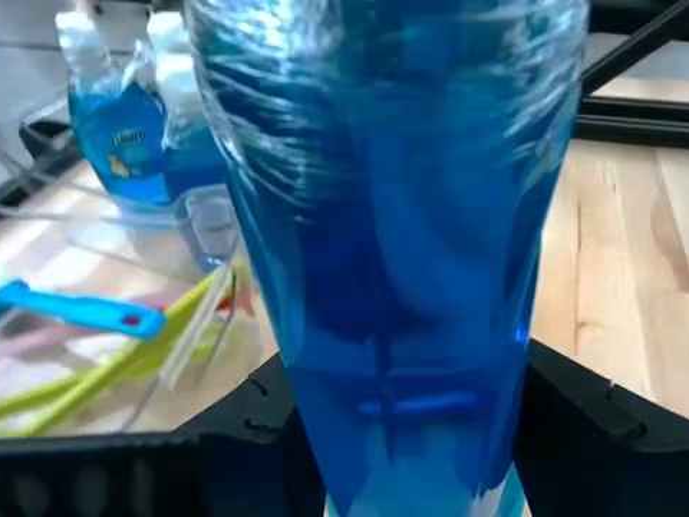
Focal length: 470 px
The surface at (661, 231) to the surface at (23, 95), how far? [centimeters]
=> Best guess: 337.3 cm.
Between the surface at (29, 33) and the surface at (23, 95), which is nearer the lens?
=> I'd say the surface at (23, 95).
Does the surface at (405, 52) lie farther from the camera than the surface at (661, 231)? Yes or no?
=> no
